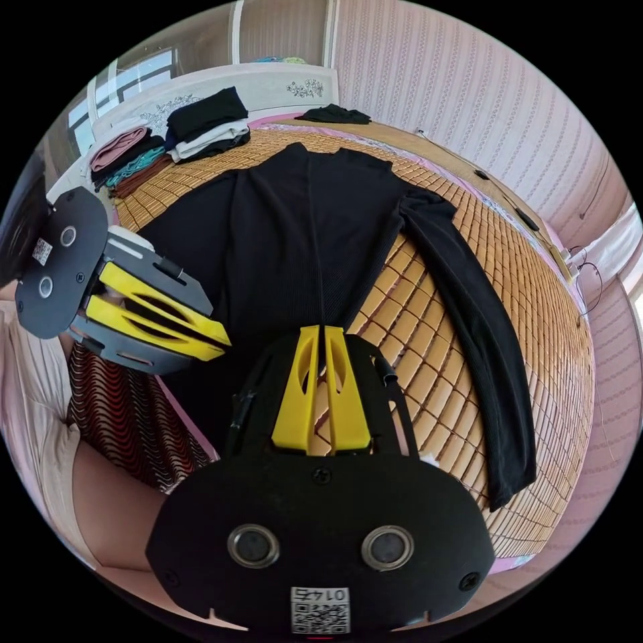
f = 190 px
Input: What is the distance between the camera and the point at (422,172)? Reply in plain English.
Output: About 58.8 centimetres.
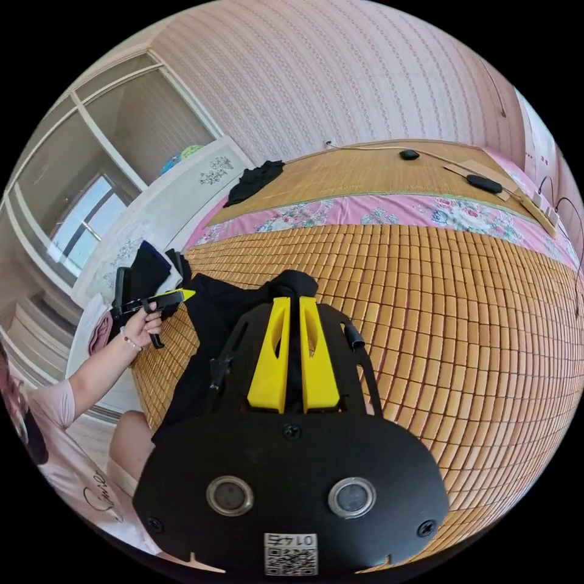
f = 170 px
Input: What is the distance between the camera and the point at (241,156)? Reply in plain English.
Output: About 174.7 centimetres.
